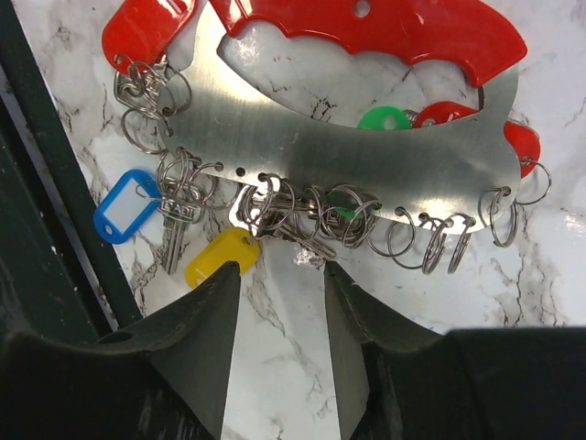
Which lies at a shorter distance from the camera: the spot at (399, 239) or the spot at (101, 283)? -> spot at (399, 239)
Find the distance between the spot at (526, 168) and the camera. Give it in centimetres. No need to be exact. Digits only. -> 14
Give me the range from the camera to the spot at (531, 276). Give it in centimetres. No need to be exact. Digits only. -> 16
